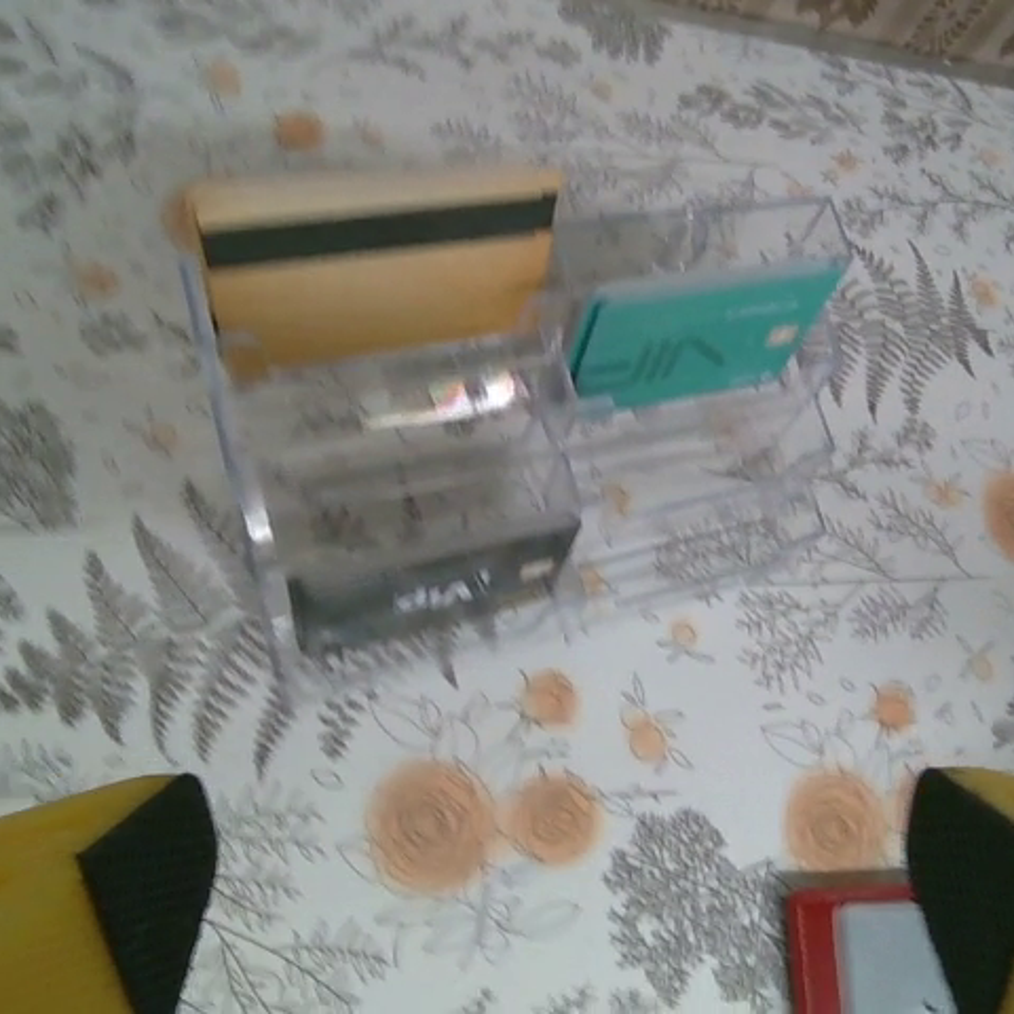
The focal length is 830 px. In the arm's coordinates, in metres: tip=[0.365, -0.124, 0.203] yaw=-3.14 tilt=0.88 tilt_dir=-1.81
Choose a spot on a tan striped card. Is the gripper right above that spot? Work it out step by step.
Tan striped card: pixel (379, 265)
Spot straight below the gripper: (397, 835)
Error right in the image ≈ -0.023 m
Error up in the image ≈ 0.134 m
Image right, in the arm's axes = (cos(yaw), sin(yaw)) = (cos(-3.14), sin(-3.14)) = (-1.000, -0.002)
Image up, in the arm's axes = (-sin(yaw), cos(yaw)) = (0.002, -1.000)
Move = error right * image right + error up * image up = -0.023 * (-1.000, -0.002) + 0.134 * (0.002, -1.000) = (0.023, -0.134) m
New position = tip + move = (0.365, -0.124) + (0.023, -0.134) = (0.388, -0.258) m
Distance to move = sqrt(0.023^2 + (-0.134)^2) = 0.136 m
Lined up (within 0.02 m)? 0.136 >= 0.02, so no
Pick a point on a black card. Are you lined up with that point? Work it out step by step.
Black card: pixel (421, 588)
Spot straight below the gripper: (397, 835)
Error right in the image ≈ -0.001 m
Error up in the image ≈ 0.069 m
Image right, in the arm's axes = (cos(yaw), sin(yaw)) = (cos(-3.14), sin(-3.14)) = (-1.000, -0.002)
Image up, in the arm's axes = (-sin(yaw), cos(yaw)) = (0.002, -1.000)
Move = error right * image right + error up * image up = -0.001 * (-1.000, -0.002) + 0.069 * (0.002, -1.000) = (0.001, -0.069) m
New position = tip + move = (0.365, -0.124) + (0.001, -0.069) = (0.366, -0.193) m
Distance to move = sqrt(0.001^2 + (-0.069)^2) = 0.069 m
Lined up (within 0.02 m)? 0.069 >= 0.02, so no
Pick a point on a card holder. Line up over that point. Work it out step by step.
Card holder: pixel (567, 423)
Spot straight below the gripper: (397, 835)
Error right in the image ≈ 0.039 m
Error up in the image ≈ 0.118 m
Image right, in the arm's axes = (cos(yaw), sin(yaw)) = (cos(-3.14), sin(-3.14)) = (-1.000, -0.002)
Image up, in the arm's axes = (-sin(yaw), cos(yaw)) = (0.002, -1.000)
Move = error right * image right + error up * image up = 0.039 * (-1.000, -0.002) + 0.118 * (0.002, -1.000) = (-0.039, -0.118) m
New position = tip + move = (0.365, -0.124) + (-0.039, -0.118) = (0.326, -0.242) m
Distance to move = sqrt((-0.039)^2 + (-0.118)^2) = 0.124 m
Already lined up (within 0.02 m)? 0.124 >= 0.02, so no
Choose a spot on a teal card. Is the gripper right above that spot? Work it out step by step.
Teal card: pixel (706, 334)
Spot straight below the gripper: (397, 835)
Error right in the image ≈ 0.079 m
Error up in the image ≈ 0.145 m
Image right, in the arm's axes = (cos(yaw), sin(yaw)) = (cos(-3.14), sin(-3.14)) = (-1.000, -0.002)
Image up, in the arm's axes = (-sin(yaw), cos(yaw)) = (0.002, -1.000)
Move = error right * image right + error up * image up = 0.079 * (-1.000, -0.002) + 0.145 * (0.002, -1.000) = (-0.079, -0.145) m
New position = tip + move = (0.365, -0.124) + (-0.079, -0.145) = (0.286, -0.269) m
Distance to move = sqrt((-0.079)^2 + (-0.145)^2) = 0.165 m
Lined up (within 0.02 m)? 0.165 >= 0.02, so no
